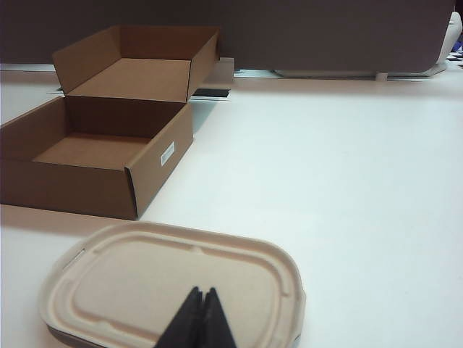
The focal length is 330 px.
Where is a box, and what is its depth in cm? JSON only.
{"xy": [95, 151], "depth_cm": 47.1}
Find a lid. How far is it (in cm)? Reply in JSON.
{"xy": [114, 291], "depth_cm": 26.9}
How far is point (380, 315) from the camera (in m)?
0.25
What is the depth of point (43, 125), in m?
0.46
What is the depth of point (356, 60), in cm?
70.4
